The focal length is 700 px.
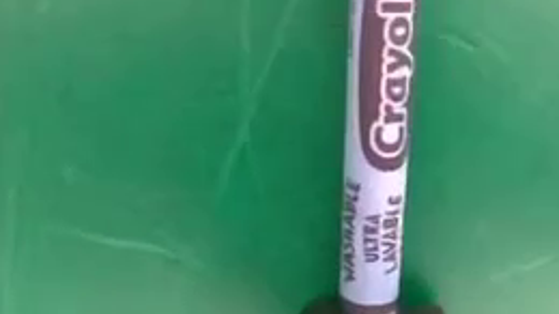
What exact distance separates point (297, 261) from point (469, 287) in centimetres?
2.6

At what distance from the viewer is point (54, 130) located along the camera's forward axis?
0.327 feet

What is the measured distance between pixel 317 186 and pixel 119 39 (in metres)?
0.033

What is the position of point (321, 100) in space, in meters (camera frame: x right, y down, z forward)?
(0.006, -0.008, 0.096)

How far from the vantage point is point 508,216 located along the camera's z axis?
0.099 m

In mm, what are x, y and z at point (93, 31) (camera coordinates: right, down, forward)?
(-24, -16, 96)

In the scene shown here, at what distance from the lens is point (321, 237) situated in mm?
101

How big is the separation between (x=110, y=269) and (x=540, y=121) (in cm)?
6.6

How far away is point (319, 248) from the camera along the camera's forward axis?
0.334 feet

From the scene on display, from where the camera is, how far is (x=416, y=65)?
0.094m

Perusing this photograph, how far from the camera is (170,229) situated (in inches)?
4.04

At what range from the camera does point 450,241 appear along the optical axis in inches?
3.94

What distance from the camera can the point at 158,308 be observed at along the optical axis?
107mm

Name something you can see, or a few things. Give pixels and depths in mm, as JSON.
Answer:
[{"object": "green table", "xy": [20, 229], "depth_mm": 104}, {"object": "blue crayon", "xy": [383, 80], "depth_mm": 87}]

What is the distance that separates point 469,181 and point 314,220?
2.3 centimetres
